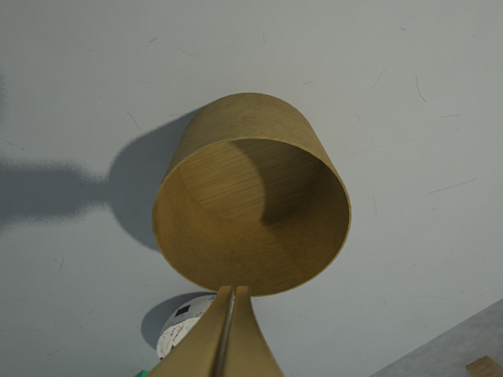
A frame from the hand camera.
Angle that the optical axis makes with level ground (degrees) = 59 degrees
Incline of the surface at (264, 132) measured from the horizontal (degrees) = 90 degrees
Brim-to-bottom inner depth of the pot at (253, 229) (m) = 0.103 metres
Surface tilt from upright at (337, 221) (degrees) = 0 degrees
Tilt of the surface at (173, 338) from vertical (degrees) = 26 degrees
